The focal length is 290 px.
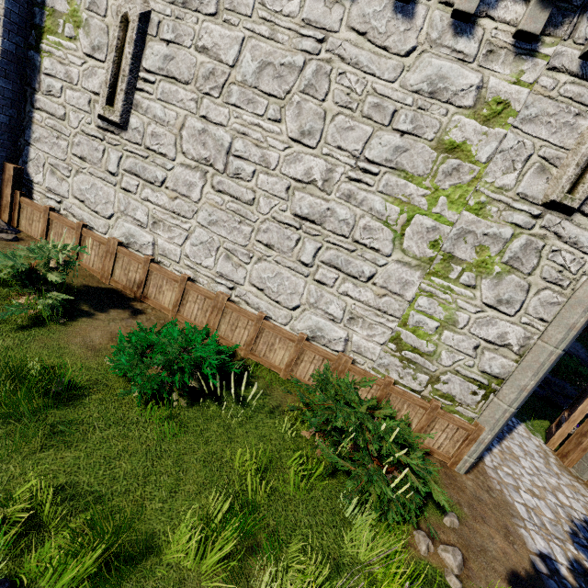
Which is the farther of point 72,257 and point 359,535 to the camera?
point 72,257

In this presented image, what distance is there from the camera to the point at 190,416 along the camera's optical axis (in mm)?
4691

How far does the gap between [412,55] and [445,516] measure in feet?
25.2

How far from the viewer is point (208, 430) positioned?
4586 mm

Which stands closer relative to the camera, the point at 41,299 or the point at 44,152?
the point at 41,299

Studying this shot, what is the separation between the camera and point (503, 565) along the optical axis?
450 centimetres

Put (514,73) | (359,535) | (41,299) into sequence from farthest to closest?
(41,299), (514,73), (359,535)

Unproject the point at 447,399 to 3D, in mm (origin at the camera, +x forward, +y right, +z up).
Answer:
(6023, 3153, -2155)

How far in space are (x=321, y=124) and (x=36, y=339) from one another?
6222mm

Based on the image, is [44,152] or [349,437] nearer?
[349,437]

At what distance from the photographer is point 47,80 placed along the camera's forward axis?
6730mm

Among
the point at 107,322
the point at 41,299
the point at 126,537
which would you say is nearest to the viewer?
the point at 126,537

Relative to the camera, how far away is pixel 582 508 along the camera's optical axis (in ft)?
21.9

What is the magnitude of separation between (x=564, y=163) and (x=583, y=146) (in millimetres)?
285

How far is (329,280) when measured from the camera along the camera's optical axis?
20.1 feet

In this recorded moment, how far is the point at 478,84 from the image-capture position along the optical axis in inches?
190

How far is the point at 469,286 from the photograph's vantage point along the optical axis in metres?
5.47

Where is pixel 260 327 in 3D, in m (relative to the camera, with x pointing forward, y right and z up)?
(6.53, -0.74, -0.74)

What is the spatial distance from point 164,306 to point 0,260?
9.60 feet

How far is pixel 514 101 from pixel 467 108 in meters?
0.68

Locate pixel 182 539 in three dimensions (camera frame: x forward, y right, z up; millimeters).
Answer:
(3006, -1141, -2513)

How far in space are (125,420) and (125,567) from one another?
178 centimetres

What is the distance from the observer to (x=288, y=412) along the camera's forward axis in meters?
5.69
